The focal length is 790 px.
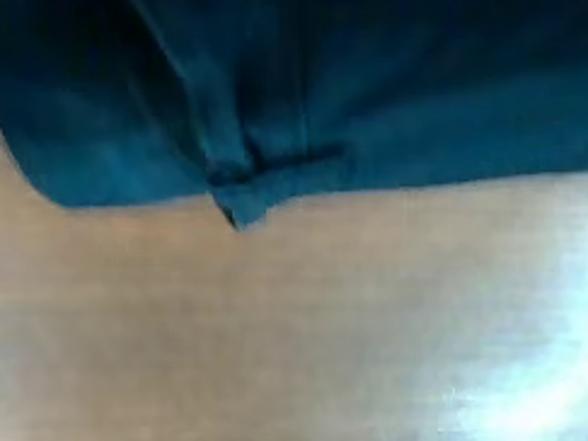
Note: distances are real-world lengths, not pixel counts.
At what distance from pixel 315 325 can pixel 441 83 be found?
4.89 inches

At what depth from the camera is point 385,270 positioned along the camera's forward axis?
330 mm

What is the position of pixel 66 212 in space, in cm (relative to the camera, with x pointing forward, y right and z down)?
(30.8, -8.8, -0.3)

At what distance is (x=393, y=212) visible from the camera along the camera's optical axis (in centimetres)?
32.2

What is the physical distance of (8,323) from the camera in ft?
1.052

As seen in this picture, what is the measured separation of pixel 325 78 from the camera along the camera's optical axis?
255 millimetres

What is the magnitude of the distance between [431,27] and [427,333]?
0.460ft

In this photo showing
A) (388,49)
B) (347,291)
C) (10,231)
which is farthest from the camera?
(347,291)

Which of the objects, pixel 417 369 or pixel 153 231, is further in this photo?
pixel 417 369

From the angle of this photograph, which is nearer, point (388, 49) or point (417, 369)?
point (388, 49)

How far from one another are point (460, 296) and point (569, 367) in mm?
67

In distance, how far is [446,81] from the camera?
26.0 centimetres

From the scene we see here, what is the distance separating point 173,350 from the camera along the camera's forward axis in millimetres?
332

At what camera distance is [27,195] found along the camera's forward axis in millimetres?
304

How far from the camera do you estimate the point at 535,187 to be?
0.325 m

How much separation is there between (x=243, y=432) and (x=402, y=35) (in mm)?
189

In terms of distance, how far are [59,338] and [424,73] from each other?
0.182m

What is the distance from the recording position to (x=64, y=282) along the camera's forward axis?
317 millimetres

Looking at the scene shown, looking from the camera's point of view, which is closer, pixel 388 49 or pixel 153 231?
pixel 388 49

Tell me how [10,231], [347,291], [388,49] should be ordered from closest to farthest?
[388,49] → [10,231] → [347,291]

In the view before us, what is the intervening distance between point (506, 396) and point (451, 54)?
17.4cm

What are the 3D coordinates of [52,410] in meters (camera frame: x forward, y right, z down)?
(0.335, -0.103, 0.081)

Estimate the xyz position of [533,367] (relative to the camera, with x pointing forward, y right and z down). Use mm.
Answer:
(354, 110, 67)
